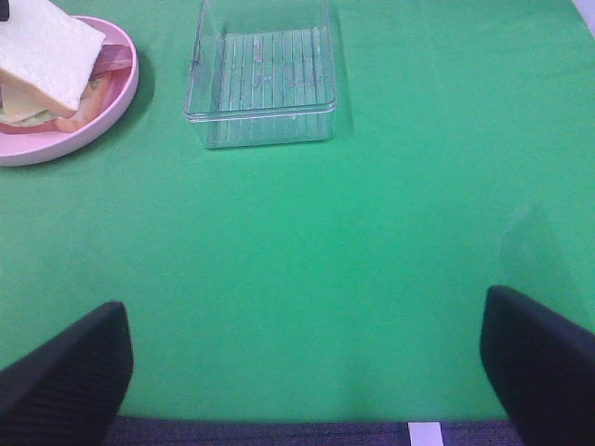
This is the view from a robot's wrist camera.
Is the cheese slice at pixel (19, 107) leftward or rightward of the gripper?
Left
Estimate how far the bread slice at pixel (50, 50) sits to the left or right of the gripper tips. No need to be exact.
Left: 0.22 metres
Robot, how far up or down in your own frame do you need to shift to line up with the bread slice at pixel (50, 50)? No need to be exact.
Up: 0.05 metres
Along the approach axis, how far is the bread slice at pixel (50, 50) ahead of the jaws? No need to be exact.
0.36 metres
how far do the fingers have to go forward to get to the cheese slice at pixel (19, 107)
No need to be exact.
0.36 metres
